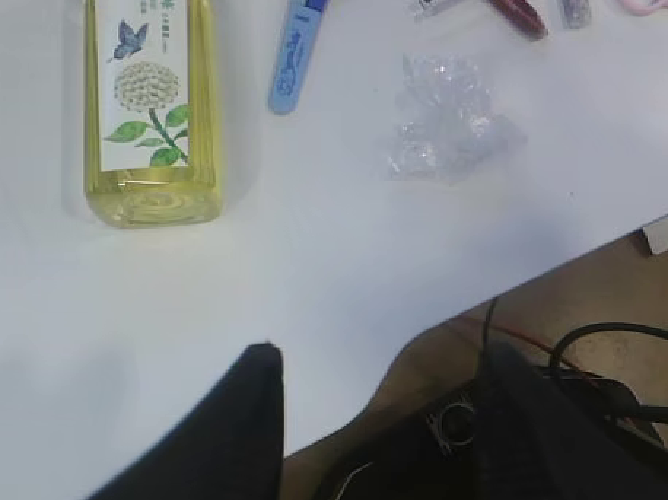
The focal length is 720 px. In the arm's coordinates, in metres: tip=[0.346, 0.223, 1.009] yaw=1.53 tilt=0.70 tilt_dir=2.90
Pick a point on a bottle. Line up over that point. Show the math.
Bottle: pixel (152, 69)
Spot straight below the gripper: (288, 423)
Error right in the picture ≈ -0.073 m
Error up in the picture ≈ 0.155 m
Picture right, in the arm's axes = (cos(yaw), sin(yaw)) = (cos(1.53), sin(1.53)) = (0.041, 0.999)
Picture up, in the arm's axes = (-sin(yaw), cos(yaw)) = (-0.999, 0.041)
Move = error right × picture right + error up × picture up = -0.073 × (0.041, 0.999) + 0.155 × (-0.999, 0.041) = (-0.158, -0.067) m
New position = tip + move = (0.346, 0.223) + (-0.158, -0.067) = (0.188, 0.156) m
Distance to move = √((-0.158)² + (-0.067)²) = 0.172 m
Lined up already (within 0.02 m)? 0.172 ≥ 0.02, so no
